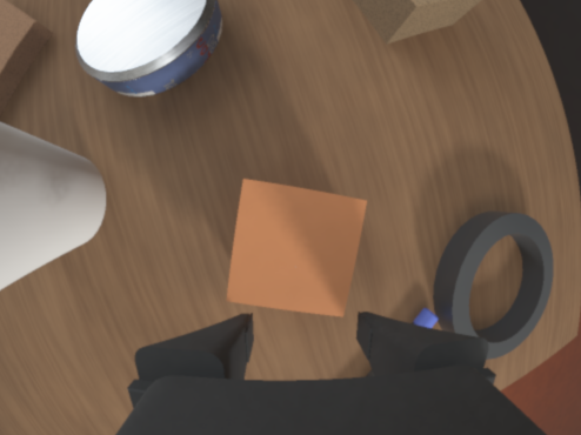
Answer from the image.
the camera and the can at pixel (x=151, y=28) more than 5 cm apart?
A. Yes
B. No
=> A
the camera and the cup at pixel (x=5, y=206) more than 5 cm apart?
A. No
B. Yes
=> B
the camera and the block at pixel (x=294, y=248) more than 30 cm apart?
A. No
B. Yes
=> A
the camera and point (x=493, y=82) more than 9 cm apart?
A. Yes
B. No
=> A
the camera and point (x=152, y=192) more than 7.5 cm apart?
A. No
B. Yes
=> B
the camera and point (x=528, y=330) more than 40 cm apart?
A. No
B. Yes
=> A
